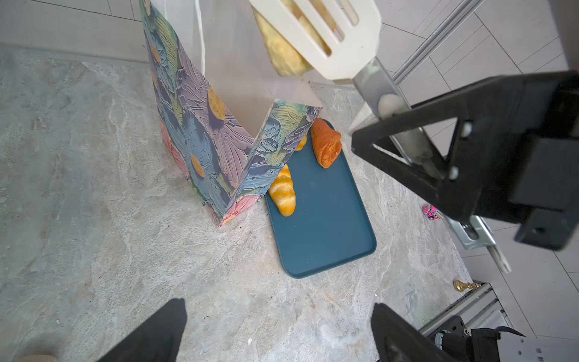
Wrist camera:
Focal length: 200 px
Is the paper bag at x=200, y=135 higher or lower than the gripper's aim point in the wrist camera, and by what distance? Tell me briefly. Nudge it 35 millimeters up.
Ignoring left-right and up-down, how far ahead of the fingers along the gripper's pointing direction is the paper bag at x=200, y=135? Tell me briefly. About 186 millimeters along the axis.
Should the hand be moved left or right to match up with the paper bag at x=200, y=135? Tell me briefly. For the paper bag at x=200, y=135, it's left.
